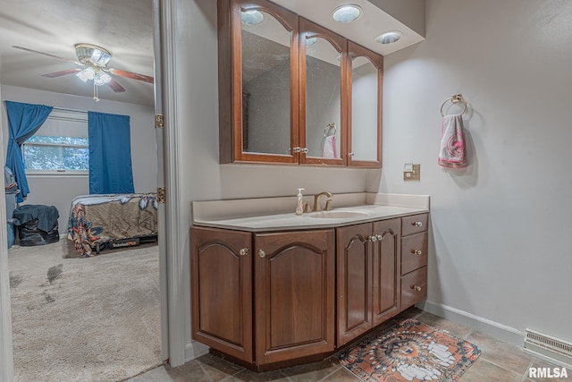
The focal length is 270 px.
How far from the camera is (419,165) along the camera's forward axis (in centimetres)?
218

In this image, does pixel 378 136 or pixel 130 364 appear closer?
pixel 130 364

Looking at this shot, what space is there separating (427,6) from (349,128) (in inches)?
43.8

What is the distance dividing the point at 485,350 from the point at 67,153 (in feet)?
21.1

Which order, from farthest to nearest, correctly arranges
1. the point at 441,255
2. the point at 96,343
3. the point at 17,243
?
the point at 17,243
the point at 441,255
the point at 96,343

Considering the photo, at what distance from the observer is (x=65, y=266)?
3240 millimetres

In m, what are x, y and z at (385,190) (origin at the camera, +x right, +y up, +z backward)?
(0.91, 0.01, -2.44)

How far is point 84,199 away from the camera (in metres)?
3.92

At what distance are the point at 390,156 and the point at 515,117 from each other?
875 millimetres

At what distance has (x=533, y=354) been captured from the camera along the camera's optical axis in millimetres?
1619

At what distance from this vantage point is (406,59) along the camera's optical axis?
223 cm

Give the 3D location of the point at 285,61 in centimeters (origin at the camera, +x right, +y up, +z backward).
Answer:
(0, 85, -174)

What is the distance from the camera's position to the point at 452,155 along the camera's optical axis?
1.92 meters

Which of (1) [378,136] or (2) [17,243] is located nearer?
(1) [378,136]

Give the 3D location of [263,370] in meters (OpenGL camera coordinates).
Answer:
(-0.13, -1.00, -1.48)

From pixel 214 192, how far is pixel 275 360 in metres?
1.00

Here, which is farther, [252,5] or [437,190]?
[437,190]

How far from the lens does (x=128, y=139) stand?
17.7 feet

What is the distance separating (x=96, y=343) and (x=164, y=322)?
0.62 metres

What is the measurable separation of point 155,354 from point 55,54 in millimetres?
3769

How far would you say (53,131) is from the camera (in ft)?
15.6

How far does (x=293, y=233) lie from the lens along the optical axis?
4.61 feet

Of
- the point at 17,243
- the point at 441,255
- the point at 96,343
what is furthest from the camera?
the point at 17,243
